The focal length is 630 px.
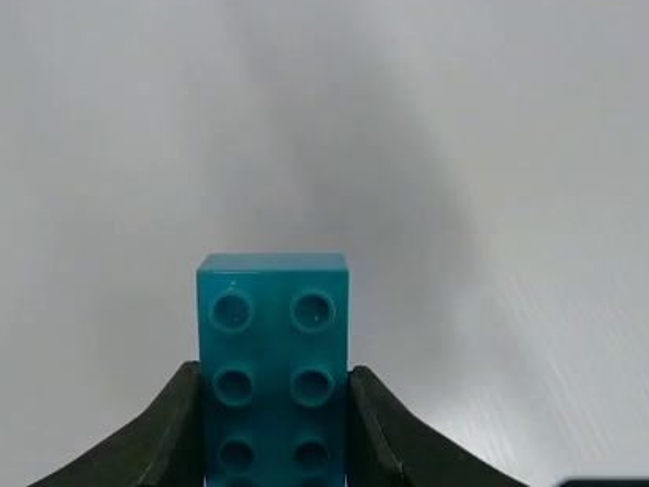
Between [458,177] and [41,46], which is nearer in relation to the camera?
[458,177]

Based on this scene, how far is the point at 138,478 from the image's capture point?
80 mm

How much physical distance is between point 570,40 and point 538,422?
0.613ft

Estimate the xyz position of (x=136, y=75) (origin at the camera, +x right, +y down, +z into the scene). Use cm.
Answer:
(-10.2, -9.1, 33.9)

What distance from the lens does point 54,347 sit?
0.331m

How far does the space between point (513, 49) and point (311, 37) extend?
10.1 centimetres

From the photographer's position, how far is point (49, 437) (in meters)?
0.327

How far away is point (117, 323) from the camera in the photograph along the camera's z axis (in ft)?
1.078

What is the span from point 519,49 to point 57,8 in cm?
24.8

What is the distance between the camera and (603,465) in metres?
0.297

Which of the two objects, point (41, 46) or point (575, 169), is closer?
point (575, 169)

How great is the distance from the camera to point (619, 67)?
31.3cm

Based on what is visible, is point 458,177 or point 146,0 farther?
point 146,0

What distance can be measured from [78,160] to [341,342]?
26.2 centimetres

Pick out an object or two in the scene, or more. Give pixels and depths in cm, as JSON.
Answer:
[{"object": "tabletop", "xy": [277, 79], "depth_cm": 33.0}, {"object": "eight-stud blue-green brick", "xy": [273, 324], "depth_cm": 12.4}]

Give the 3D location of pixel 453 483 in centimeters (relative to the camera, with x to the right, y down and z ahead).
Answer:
(1.7, 3.1, 8.0)

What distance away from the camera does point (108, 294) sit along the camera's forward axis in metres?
0.330

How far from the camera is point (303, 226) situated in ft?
1.057
